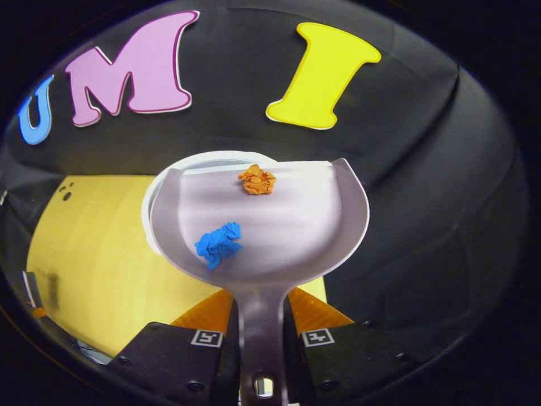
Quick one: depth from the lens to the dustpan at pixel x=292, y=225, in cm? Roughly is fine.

17 cm

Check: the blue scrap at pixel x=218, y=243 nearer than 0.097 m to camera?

No

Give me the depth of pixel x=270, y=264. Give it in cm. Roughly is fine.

15 cm

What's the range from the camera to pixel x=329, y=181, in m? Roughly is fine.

0.18 m

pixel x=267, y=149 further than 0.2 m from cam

Yes

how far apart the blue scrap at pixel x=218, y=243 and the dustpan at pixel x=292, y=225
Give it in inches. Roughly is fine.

3 in

